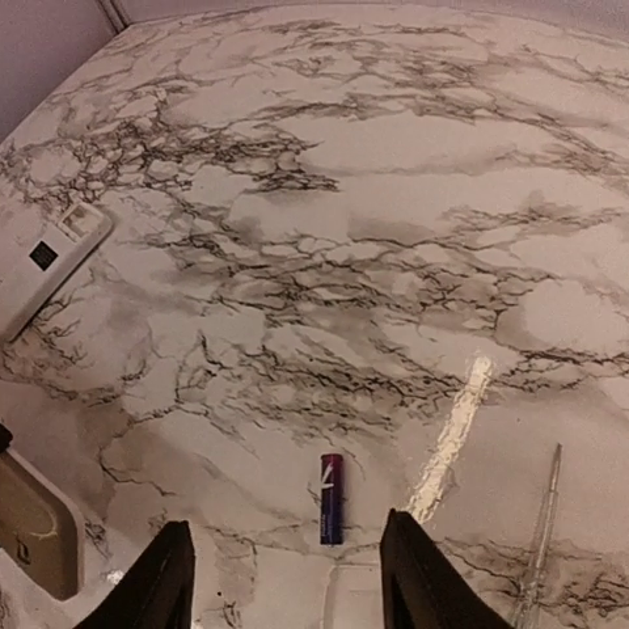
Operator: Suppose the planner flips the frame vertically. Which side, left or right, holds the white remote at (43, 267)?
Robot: Left.
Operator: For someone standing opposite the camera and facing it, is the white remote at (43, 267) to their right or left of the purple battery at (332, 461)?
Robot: Right.
